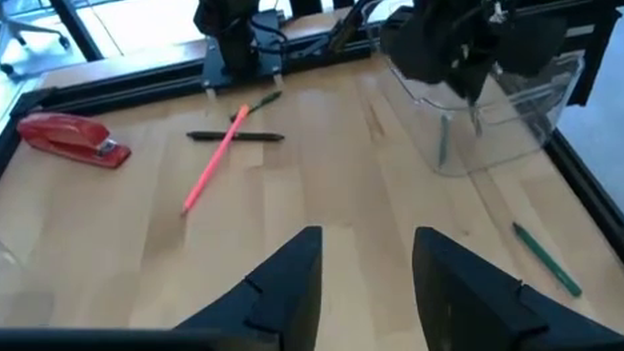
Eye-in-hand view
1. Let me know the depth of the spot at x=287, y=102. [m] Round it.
About 0.64 meters.
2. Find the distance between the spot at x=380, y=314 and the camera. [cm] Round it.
About 39 centimeters.
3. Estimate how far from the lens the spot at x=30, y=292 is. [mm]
About 484 millimeters.
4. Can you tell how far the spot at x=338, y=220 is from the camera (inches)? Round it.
About 19 inches.
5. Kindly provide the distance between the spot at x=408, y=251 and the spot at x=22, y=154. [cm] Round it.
About 59 centimeters.
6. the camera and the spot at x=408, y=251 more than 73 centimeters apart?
No.
